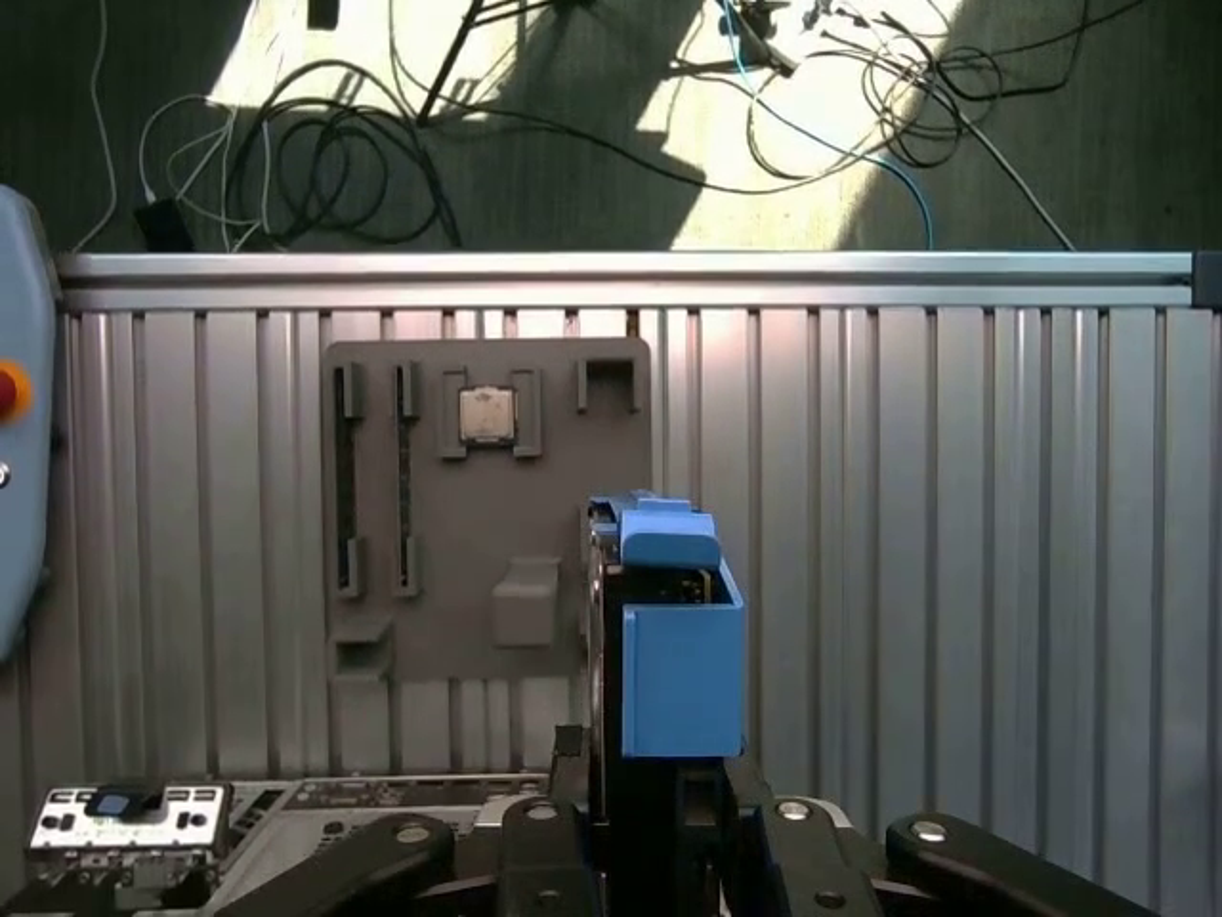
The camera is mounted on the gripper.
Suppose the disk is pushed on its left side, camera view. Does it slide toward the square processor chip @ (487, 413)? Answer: no
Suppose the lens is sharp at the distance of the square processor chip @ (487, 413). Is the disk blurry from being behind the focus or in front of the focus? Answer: in front of the focus
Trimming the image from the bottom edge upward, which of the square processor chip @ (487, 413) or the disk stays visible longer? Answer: the square processor chip
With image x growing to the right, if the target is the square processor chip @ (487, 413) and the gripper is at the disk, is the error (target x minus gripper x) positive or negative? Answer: negative
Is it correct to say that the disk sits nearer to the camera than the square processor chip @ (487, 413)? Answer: yes
